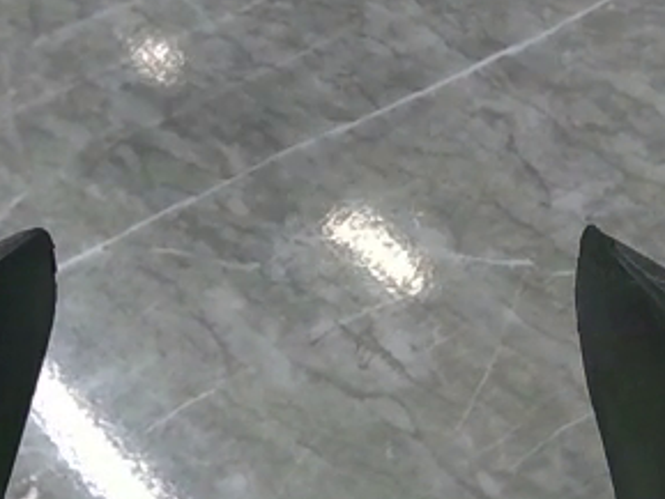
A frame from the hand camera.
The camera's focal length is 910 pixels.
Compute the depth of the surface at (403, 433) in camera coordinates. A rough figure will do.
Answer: Roughly 13 in from the viewpoint.
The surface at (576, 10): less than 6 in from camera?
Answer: No.
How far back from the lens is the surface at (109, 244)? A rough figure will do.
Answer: 15 in, roughly.
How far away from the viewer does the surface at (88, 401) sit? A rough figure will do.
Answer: Roughly 14 in from the viewpoint.
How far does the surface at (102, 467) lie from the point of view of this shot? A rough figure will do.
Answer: Close to 14 in.
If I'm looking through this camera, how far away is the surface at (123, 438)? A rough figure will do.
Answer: 14 in from the camera.
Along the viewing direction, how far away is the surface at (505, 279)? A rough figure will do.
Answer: The camera is 14 in from the surface at (505, 279).
